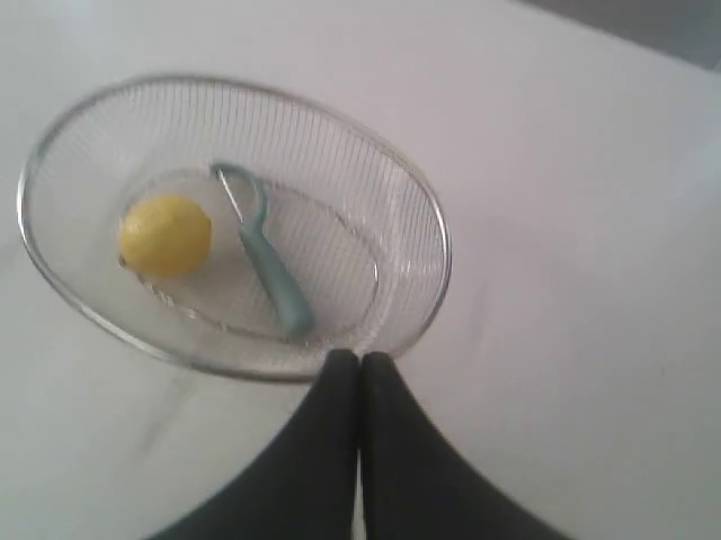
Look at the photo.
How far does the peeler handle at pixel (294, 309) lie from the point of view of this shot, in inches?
around 16.0 inches

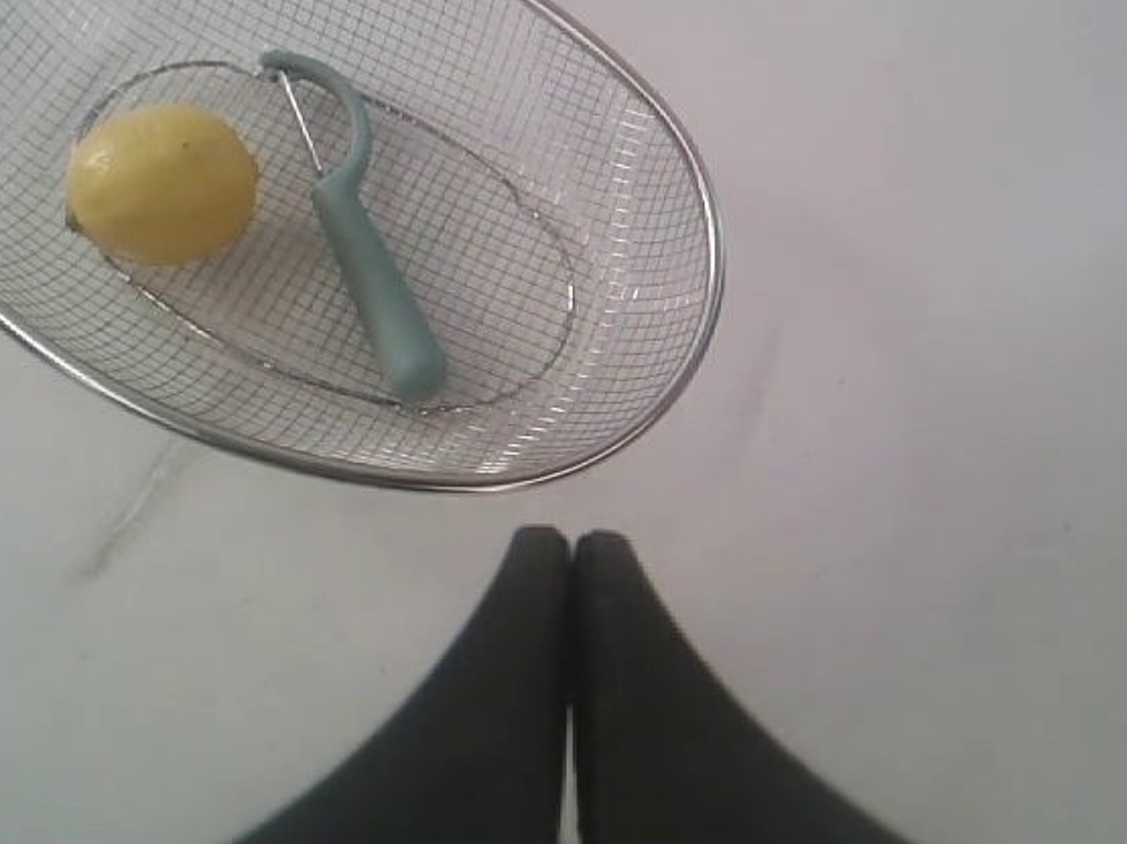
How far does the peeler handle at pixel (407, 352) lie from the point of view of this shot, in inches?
around 14.9 inches

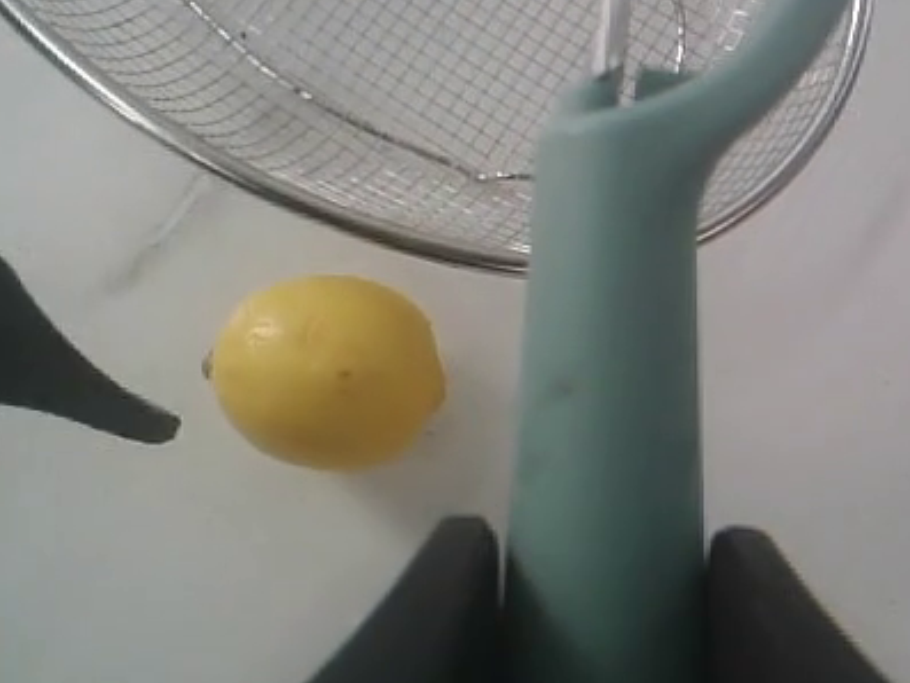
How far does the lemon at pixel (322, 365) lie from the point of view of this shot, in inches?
around 12.5 inches

